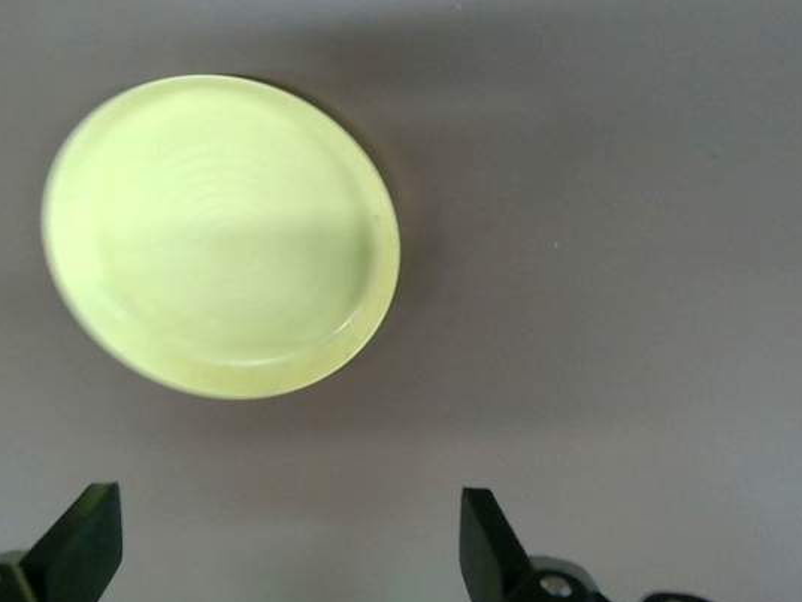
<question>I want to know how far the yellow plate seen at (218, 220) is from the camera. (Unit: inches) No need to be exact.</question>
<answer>~12 inches</answer>
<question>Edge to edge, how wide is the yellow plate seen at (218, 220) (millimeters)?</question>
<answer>~193 millimeters</answer>
